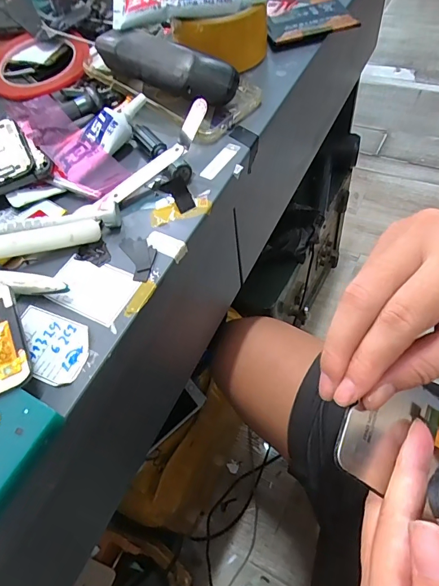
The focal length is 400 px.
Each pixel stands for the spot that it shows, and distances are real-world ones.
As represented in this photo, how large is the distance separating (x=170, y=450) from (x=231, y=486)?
311mm

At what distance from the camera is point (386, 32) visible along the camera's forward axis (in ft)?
6.71

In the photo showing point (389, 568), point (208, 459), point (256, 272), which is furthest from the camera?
point (208, 459)

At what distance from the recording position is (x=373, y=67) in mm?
1820

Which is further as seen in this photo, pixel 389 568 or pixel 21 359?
pixel 21 359

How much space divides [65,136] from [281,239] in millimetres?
449

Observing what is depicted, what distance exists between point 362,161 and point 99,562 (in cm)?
137.8

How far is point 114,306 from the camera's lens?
257mm

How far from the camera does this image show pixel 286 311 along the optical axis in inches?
34.69

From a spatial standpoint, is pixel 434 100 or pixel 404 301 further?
pixel 434 100

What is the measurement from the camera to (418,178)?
132.3 cm

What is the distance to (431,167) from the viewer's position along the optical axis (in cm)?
135.2

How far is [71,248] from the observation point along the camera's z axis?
0.28 m

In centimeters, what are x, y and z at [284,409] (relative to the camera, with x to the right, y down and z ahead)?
(7.1, 12.6, 43.4)

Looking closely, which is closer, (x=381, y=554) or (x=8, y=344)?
(x=381, y=554)

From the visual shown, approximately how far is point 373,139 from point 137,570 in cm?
149.3

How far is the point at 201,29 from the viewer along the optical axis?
0.38 metres

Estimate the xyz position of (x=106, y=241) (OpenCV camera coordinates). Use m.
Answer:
(-0.082, -0.037, 0.289)

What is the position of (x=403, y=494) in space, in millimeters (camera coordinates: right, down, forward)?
(90, 99, 197)

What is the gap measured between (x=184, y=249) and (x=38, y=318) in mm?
106

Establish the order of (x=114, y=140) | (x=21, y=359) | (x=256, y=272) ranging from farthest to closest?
(x=256, y=272) > (x=114, y=140) > (x=21, y=359)

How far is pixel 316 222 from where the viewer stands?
2.496 ft

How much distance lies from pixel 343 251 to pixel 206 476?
28.49 inches
